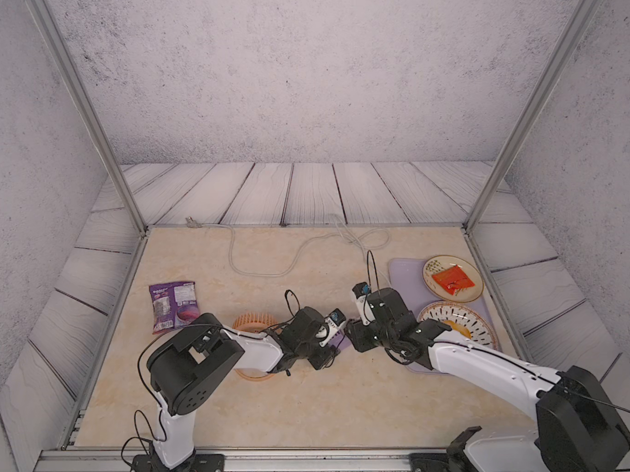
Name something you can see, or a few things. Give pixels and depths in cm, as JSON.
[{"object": "beige plate with red packet", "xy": [452, 277], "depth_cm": 106.4}, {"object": "red snack packet", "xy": [453, 279], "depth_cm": 105.2}]
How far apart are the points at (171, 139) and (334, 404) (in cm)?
85.1
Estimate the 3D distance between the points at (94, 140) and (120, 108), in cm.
12.1
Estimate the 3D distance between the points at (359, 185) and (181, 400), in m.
0.87
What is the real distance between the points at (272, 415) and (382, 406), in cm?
26.7
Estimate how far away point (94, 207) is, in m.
0.99
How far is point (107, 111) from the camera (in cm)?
95.1
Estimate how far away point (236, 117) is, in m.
0.97
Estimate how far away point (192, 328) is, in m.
0.54
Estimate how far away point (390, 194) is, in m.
1.17
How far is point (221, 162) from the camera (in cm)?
107.9
